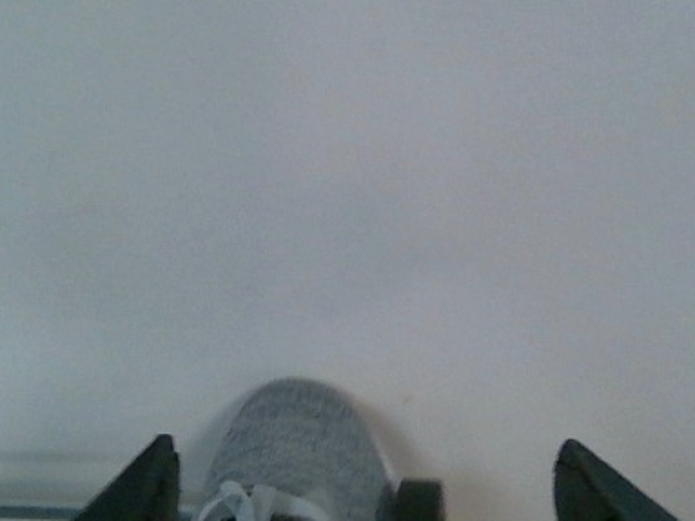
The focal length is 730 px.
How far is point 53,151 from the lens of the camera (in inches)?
10.89

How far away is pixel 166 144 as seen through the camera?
0.890ft

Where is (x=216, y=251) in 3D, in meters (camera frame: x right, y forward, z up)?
(-0.054, 0.298, 0.004)

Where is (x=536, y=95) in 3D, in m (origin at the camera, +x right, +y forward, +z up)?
(0.064, 0.253, 0.056)

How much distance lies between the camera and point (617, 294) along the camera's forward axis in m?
0.30

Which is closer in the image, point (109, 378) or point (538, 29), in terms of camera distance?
point (538, 29)

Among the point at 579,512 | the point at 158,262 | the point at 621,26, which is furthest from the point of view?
the point at 158,262

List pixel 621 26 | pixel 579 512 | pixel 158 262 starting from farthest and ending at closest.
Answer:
pixel 158 262 > pixel 621 26 > pixel 579 512

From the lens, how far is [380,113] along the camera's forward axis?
260 millimetres

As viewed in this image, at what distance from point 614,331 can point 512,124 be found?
10.8 cm

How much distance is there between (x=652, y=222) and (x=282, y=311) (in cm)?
15.2

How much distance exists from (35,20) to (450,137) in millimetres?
151

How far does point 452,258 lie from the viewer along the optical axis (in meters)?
0.29

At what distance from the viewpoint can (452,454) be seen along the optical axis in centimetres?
36.4

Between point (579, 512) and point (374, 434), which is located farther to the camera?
point (374, 434)

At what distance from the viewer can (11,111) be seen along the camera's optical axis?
0.27 m

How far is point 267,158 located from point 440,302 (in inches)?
3.73

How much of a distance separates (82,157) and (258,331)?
0.11m

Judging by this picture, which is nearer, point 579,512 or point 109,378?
point 579,512

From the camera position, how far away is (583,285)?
297 millimetres

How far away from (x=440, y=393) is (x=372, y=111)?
5.65 inches

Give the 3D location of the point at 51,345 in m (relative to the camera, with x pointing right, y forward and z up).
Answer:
(-0.142, 0.338, -0.041)

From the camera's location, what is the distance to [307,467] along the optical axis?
300 millimetres
